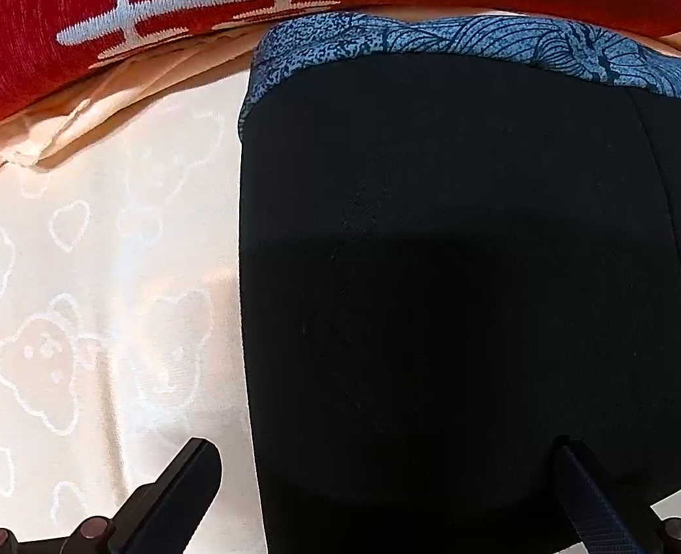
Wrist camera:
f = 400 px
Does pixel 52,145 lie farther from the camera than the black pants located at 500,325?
Yes
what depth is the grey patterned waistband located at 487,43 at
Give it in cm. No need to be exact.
14 centimeters
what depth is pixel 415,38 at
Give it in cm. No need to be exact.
14 centimeters
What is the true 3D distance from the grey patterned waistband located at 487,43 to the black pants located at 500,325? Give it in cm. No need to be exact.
12 centimeters
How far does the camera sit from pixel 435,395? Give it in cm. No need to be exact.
11 centimeters
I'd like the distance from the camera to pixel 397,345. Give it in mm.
117 millimeters
